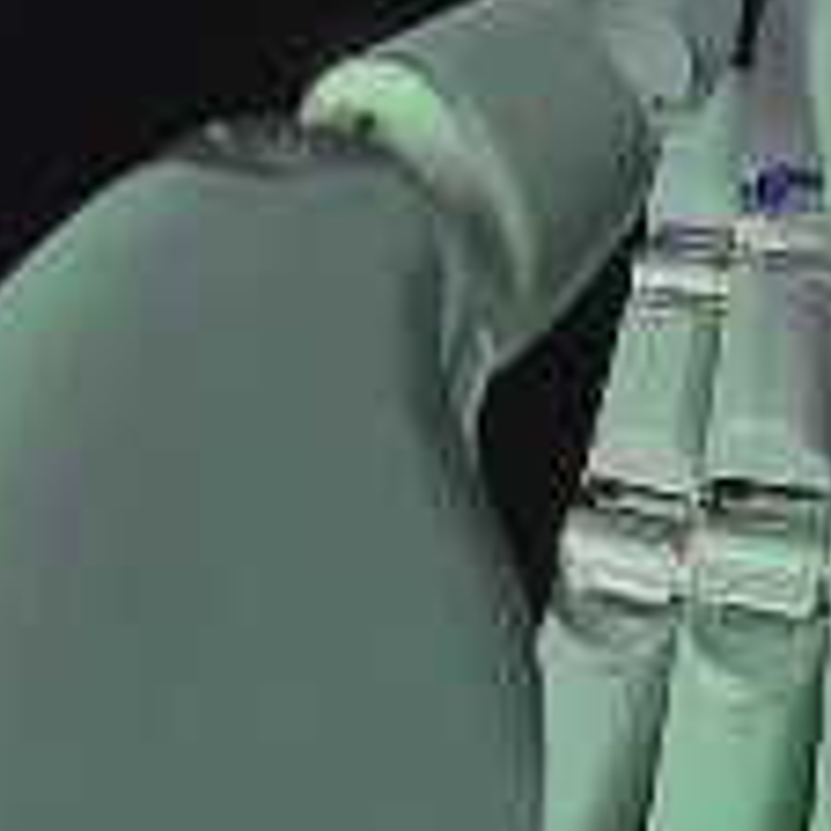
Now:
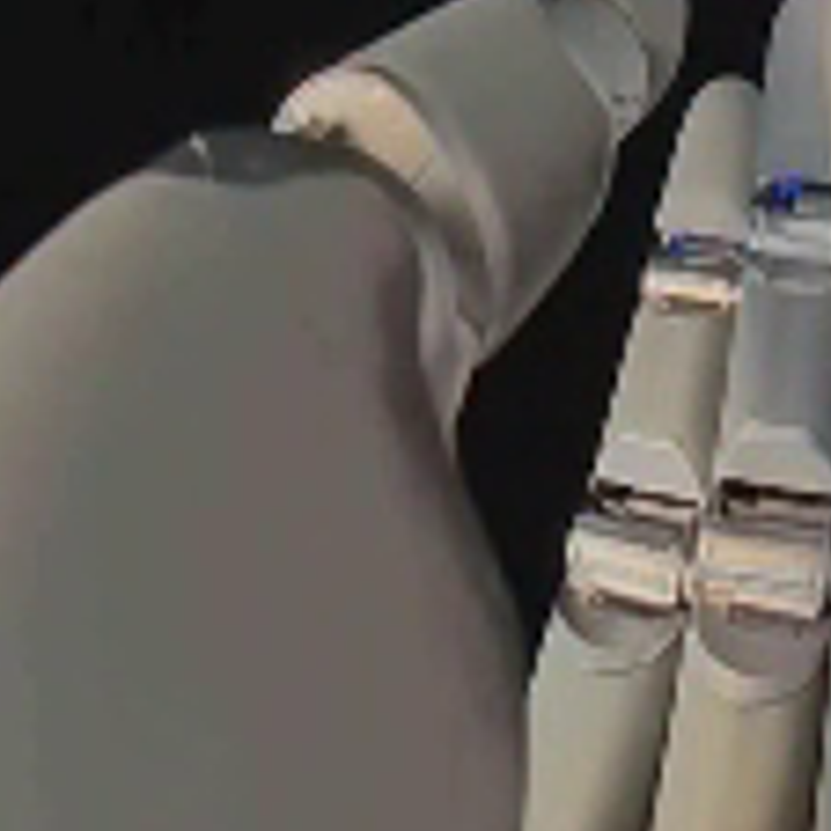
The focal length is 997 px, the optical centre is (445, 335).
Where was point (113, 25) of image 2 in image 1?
out of view
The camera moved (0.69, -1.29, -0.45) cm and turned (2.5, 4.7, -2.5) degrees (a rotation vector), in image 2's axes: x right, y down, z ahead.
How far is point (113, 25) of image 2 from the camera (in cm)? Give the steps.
Match in image 1: out of view, so can't triangulate
Depth by eye ~ 76.3 cm
